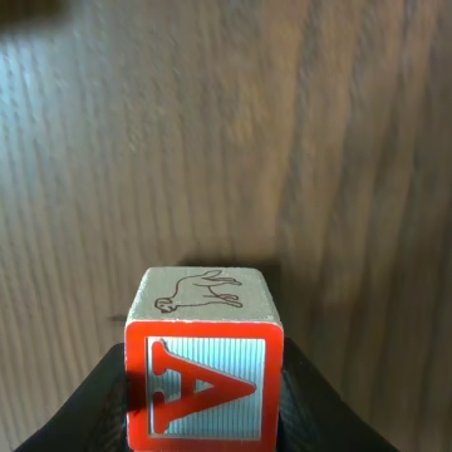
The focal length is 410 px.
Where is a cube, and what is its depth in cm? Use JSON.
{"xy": [204, 330], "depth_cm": 7.4}
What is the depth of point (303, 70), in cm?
10.6
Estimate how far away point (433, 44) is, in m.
0.106
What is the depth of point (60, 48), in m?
0.100
